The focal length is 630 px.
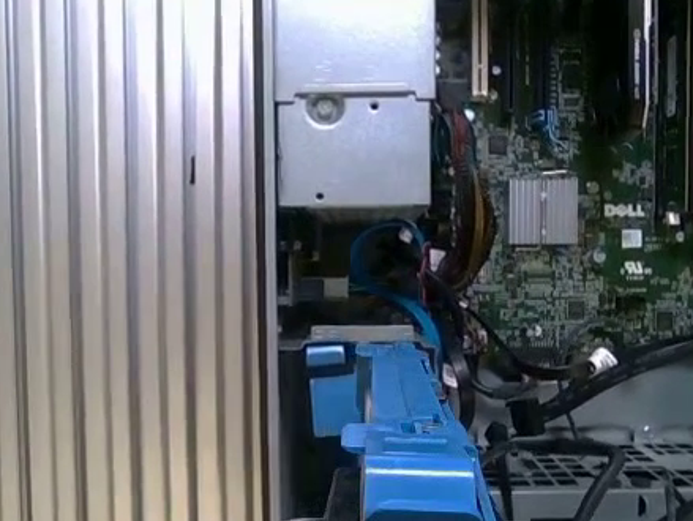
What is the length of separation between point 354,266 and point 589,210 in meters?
0.169

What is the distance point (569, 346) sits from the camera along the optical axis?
0.399m

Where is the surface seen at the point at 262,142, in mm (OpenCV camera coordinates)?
(-34, -47, 255)

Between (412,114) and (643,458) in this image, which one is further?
(643,458)

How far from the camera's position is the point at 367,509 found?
100mm

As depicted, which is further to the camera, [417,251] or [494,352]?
[494,352]

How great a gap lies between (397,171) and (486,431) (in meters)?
0.201

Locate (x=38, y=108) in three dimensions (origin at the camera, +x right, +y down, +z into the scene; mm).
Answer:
(-208, -103, 429)

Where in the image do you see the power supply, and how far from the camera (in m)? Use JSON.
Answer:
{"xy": [354, 71], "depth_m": 0.258}

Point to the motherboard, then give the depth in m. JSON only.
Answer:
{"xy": [640, 150], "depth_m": 0.398}

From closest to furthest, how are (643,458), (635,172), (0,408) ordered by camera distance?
1. (643,458)
2. (635,172)
3. (0,408)

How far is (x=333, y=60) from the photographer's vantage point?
0.258 metres

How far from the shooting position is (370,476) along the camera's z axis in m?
0.107

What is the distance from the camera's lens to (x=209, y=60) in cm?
42.7

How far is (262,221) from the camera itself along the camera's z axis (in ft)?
0.838

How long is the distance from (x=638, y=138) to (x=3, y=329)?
1.443ft

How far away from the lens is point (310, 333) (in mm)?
291

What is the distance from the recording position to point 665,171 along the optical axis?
38.8 centimetres

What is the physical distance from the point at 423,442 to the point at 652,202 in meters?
0.339
